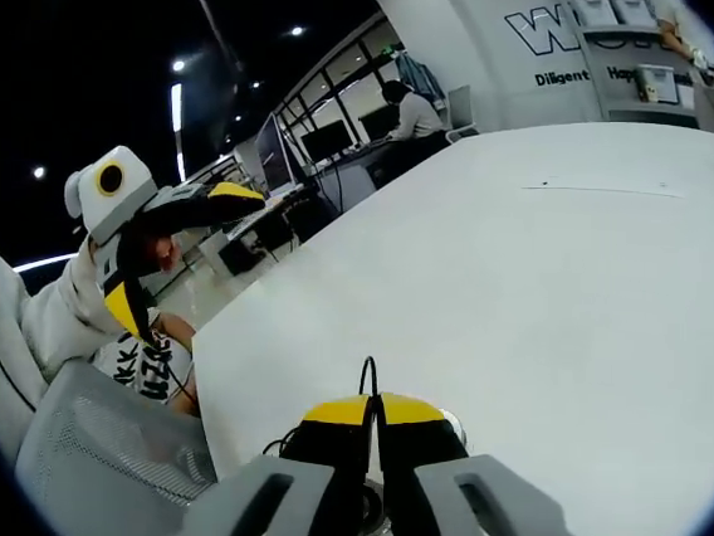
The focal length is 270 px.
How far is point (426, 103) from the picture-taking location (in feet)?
5.998

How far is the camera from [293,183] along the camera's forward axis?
28.44 inches

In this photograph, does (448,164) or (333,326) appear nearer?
(333,326)

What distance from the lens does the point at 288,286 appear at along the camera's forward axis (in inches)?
18.51

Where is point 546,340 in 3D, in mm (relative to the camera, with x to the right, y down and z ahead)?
(142, 54, 158)

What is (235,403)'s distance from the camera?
0.261 meters

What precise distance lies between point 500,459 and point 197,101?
4.085 metres

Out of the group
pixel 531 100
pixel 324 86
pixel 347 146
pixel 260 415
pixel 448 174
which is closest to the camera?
pixel 260 415

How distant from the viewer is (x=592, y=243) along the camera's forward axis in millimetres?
200

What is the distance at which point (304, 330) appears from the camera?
32.7cm

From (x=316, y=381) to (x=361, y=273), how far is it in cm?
18.1

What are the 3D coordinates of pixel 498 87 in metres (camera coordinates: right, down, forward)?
(1.178, -1.530, 1.632)

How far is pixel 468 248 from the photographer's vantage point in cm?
30.9

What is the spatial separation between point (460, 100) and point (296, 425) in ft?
8.002

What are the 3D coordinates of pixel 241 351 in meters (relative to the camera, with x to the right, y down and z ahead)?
(-0.169, 0.122, 0.352)

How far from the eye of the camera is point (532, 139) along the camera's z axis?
0.587 meters

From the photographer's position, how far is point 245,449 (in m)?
0.196

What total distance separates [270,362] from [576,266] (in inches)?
13.89

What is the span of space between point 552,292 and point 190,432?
41.6 centimetres

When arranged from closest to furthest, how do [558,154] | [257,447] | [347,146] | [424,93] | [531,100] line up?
1. [257,447]
2. [558,154]
3. [531,100]
4. [424,93]
5. [347,146]

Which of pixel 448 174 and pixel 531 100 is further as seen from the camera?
pixel 531 100

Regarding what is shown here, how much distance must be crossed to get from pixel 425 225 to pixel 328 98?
14.445 feet

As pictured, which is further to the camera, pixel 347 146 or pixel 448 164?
pixel 347 146
